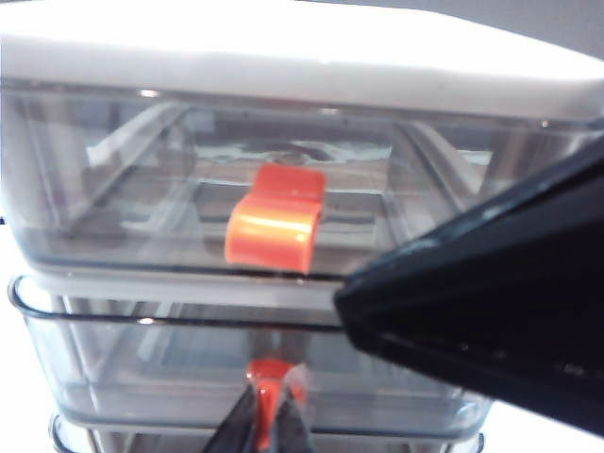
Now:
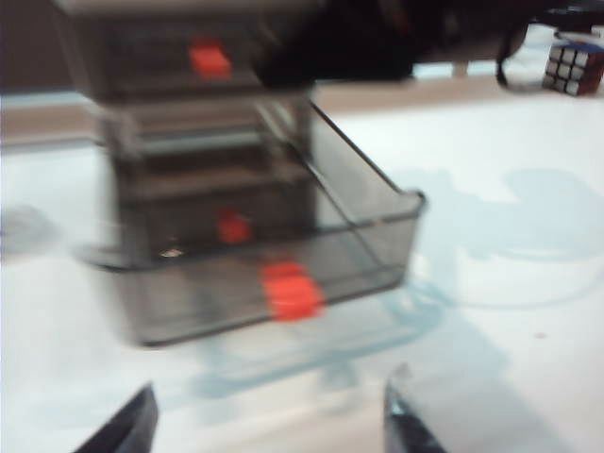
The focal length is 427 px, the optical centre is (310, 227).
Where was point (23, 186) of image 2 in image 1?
out of view
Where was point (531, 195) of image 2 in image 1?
out of view
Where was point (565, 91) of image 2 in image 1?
out of view
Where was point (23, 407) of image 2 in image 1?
out of view
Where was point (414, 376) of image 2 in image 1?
out of view
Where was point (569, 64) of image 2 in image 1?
out of view
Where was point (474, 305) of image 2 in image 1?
out of view
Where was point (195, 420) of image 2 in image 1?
out of view
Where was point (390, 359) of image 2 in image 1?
out of view
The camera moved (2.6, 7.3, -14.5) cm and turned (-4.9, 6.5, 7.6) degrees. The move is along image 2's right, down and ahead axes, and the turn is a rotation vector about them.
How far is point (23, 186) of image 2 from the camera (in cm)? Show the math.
Same point in image 1: out of view, so can't triangulate
Depth ≈ 39.8 cm
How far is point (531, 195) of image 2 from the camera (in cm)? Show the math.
Same point in image 1: out of view, so can't triangulate
Depth ≈ 39.7 cm
